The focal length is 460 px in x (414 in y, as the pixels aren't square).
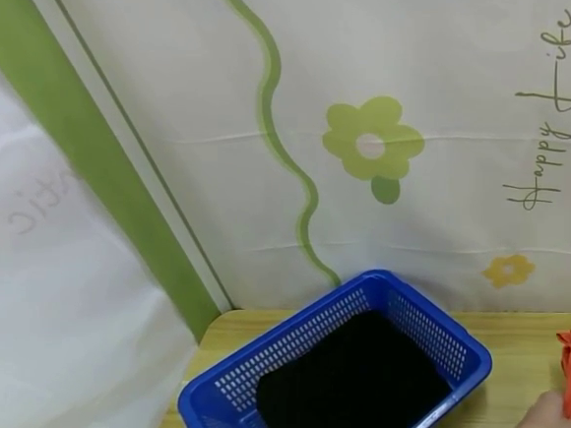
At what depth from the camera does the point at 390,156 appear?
54.3 cm

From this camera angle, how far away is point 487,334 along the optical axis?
672mm

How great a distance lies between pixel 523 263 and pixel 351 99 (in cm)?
38.0

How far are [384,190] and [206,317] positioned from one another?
0.443m

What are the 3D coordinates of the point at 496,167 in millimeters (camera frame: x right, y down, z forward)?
(253, -64, 518)

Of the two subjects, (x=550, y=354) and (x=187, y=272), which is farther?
(x=187, y=272)

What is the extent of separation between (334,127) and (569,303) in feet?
1.659

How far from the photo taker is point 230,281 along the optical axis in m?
0.847

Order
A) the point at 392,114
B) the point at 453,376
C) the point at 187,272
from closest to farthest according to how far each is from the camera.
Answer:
the point at 392,114 → the point at 453,376 → the point at 187,272

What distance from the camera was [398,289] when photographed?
27.12 inches

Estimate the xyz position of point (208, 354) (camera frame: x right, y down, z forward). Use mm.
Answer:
(-126, 271, 870)

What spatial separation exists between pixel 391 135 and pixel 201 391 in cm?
45.1

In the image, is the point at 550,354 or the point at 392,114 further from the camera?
the point at 550,354

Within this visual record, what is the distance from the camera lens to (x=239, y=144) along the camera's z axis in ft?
2.030

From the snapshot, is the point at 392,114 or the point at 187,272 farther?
the point at 187,272

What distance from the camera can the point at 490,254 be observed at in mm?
631

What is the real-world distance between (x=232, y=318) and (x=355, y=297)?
0.279 meters

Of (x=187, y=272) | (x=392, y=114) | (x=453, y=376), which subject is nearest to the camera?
(x=392, y=114)

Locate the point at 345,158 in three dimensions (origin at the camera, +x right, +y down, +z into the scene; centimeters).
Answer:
(7.4, -7.7, 57.7)

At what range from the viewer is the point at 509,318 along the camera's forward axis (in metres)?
0.695

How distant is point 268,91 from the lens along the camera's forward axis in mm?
546

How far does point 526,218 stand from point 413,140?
203 mm

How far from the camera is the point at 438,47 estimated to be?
1.424 feet
